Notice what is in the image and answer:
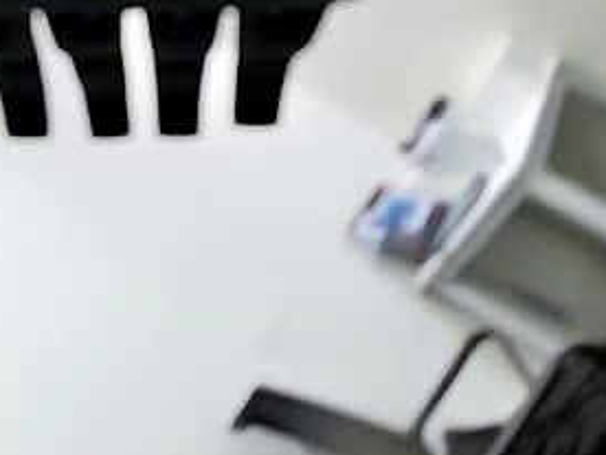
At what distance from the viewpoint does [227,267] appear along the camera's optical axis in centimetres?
147.3

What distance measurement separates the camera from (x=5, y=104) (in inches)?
4.14

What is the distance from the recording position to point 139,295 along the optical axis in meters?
1.310

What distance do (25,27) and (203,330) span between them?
1.283 meters

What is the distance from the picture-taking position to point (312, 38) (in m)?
0.101

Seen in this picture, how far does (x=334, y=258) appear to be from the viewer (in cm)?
165.0

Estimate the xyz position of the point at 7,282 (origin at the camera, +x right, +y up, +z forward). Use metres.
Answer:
(-0.554, -0.108, 1.186)

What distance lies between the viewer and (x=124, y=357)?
1.212 m

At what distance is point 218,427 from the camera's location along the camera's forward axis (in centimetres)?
122.5

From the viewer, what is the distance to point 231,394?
1.280 meters

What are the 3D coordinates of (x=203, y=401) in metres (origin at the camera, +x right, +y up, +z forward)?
(-0.186, -0.316, 1.241)

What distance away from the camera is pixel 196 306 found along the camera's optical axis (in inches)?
53.69

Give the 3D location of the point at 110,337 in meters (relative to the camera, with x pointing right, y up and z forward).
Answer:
(-0.359, -0.208, 1.224)
